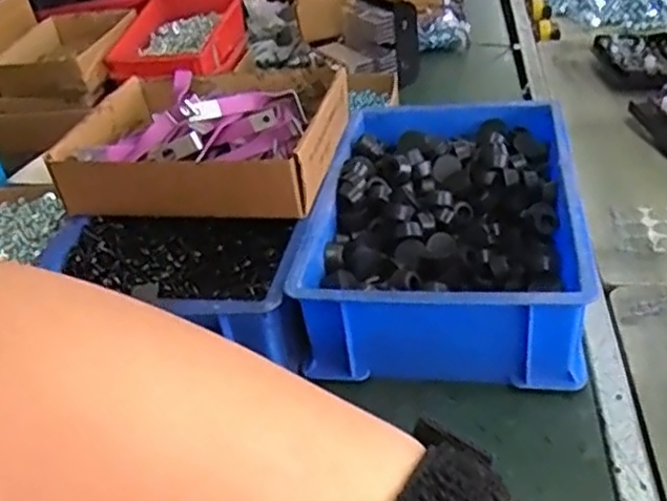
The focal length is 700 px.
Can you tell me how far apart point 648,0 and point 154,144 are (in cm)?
119.3

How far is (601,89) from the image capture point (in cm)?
91.2

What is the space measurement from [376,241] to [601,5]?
3.702 ft

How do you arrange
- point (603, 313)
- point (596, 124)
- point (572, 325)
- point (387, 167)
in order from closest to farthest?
point (572, 325), point (603, 313), point (387, 167), point (596, 124)

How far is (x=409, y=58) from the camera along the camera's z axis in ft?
3.12

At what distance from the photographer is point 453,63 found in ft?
3.54

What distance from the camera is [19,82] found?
898 mm

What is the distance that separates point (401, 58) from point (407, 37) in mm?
28

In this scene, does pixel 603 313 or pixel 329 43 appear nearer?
pixel 603 313

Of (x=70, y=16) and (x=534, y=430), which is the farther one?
(x=70, y=16)

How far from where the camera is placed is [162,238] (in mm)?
602

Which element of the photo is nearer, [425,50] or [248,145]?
[248,145]

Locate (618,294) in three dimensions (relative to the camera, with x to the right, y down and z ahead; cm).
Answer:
(22.9, 3.5, 56.0)

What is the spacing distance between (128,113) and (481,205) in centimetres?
34.4

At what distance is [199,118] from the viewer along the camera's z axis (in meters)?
0.61

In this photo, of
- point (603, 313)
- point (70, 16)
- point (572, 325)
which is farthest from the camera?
point (70, 16)

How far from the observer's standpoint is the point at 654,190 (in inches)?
27.19

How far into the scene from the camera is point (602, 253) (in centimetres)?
61.3

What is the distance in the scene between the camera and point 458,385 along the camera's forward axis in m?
0.49

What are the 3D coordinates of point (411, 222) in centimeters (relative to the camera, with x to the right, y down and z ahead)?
(6.1, -2.2, 55.0)

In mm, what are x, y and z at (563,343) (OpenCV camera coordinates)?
(150, 61, 456)

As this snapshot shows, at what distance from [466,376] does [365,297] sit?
9.6 centimetres

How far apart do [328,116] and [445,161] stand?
0.362 ft
